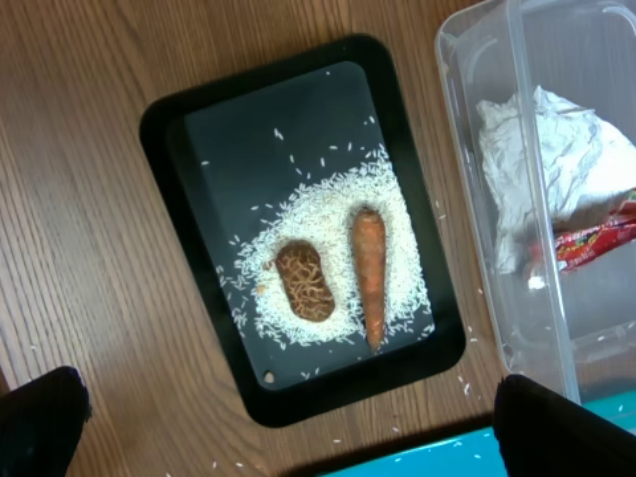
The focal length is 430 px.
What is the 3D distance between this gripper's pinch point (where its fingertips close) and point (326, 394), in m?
0.309

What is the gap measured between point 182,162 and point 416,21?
0.215 metres

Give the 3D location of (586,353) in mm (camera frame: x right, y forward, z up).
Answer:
(251, 416, -108)

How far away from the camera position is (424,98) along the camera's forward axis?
1.159 ft

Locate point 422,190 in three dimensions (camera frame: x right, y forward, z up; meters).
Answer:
(0.086, 0.364, 0.040)

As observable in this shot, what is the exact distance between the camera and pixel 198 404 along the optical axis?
1.238 feet

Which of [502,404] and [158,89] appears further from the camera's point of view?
[158,89]

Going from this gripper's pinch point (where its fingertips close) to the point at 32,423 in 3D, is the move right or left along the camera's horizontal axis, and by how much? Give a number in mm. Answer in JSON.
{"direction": "left", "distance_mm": 45}

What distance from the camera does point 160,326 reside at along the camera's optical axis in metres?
0.360

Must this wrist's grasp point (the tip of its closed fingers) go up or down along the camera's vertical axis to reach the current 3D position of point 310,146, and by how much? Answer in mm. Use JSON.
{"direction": "up", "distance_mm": 108}

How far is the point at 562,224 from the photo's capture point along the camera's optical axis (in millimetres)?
352

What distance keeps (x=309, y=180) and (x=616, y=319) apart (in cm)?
31.6

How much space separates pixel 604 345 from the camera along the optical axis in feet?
1.366

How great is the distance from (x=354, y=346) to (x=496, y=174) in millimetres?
185

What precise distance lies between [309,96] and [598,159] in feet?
0.765

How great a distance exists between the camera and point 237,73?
327 mm

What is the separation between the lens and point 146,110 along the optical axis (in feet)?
1.069

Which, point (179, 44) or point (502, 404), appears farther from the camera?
point (179, 44)

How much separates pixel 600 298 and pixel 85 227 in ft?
1.496

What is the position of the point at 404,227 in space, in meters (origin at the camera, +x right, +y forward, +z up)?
(0.072, 0.368, 0.009)

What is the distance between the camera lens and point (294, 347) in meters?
0.377

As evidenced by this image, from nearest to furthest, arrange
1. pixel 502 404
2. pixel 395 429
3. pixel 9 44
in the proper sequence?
1. pixel 502 404
2. pixel 9 44
3. pixel 395 429

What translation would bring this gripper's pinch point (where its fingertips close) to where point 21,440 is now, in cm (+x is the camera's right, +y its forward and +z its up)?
(-4.5, -2.4, -0.1)

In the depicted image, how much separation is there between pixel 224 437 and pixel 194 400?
0.152 feet

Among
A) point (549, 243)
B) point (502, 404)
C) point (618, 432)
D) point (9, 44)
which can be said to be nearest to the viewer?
point (618, 432)

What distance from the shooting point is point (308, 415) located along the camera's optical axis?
383mm

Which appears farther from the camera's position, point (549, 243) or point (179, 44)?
point (179, 44)
